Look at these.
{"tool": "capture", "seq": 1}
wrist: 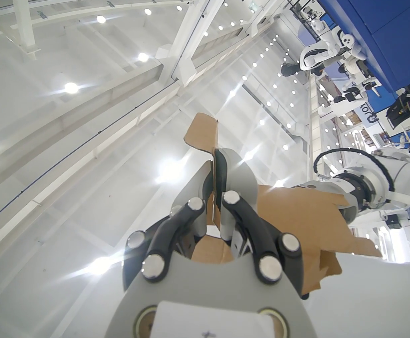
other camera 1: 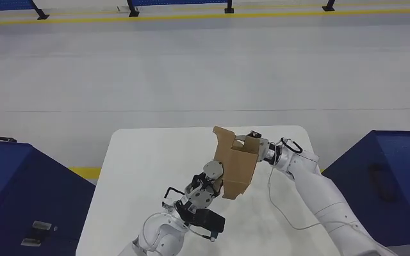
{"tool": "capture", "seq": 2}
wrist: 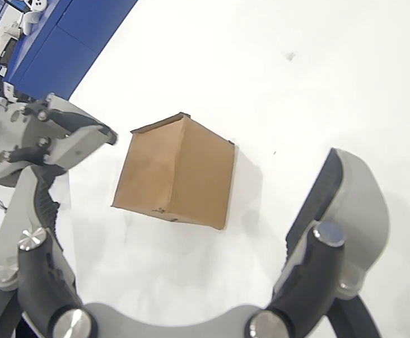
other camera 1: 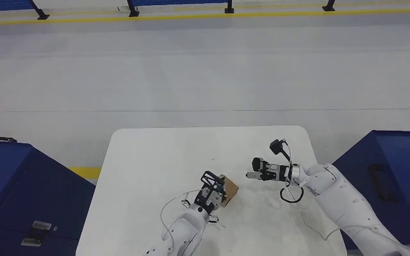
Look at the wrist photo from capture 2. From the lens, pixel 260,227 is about 24 cm away.
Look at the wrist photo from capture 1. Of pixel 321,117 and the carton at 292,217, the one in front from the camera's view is the carton at 292,217.
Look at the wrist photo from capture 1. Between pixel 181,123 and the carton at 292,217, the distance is 450 cm.
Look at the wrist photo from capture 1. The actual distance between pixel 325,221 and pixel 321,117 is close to 691 cm.
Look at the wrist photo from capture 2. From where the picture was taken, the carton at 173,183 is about 22 cm away.
